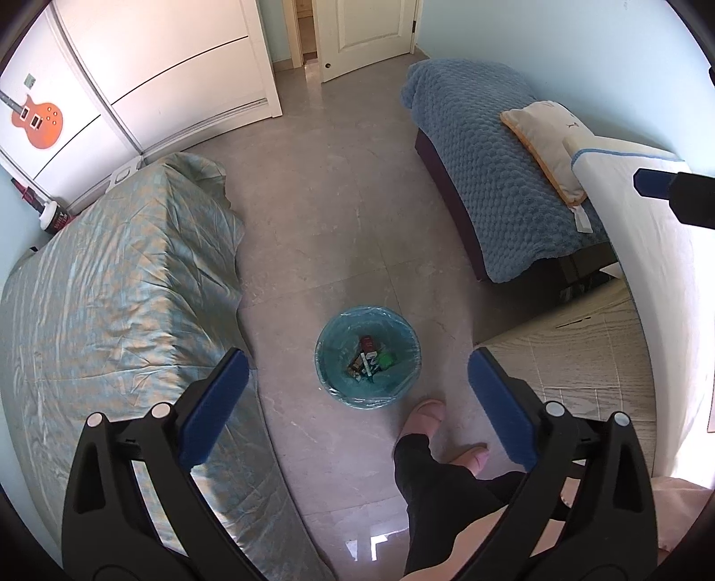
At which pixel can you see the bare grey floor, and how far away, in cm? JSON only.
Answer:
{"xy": [340, 215], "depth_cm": 101.9}

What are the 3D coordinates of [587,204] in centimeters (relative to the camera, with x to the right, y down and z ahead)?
(56.8, -20.2, 48.0)

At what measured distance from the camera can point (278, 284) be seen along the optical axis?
940 millimetres

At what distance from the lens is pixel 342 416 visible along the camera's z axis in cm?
82.1

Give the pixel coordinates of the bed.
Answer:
[112,291]

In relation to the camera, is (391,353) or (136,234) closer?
(136,234)

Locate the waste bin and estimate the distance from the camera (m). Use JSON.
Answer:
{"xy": [368, 356], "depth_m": 0.815}

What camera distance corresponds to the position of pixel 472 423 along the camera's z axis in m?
0.806

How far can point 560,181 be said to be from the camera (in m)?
0.488

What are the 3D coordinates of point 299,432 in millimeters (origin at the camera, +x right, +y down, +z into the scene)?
(-197, 485, 802)

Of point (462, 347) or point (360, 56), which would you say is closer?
point (462, 347)

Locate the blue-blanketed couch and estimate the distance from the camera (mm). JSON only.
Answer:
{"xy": [492, 179], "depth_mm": 612}

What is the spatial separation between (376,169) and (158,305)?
95.4 centimetres

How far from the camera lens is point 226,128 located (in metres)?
1.140

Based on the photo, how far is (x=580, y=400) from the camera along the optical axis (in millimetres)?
356

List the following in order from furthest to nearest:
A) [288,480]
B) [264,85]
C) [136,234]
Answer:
1. [264,85]
2. [288,480]
3. [136,234]

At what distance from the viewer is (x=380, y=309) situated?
64.3cm

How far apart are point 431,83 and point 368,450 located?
4.064 ft

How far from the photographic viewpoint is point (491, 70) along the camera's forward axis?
0.684 m

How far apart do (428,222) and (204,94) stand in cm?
121.9

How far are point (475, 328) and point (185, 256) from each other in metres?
0.936
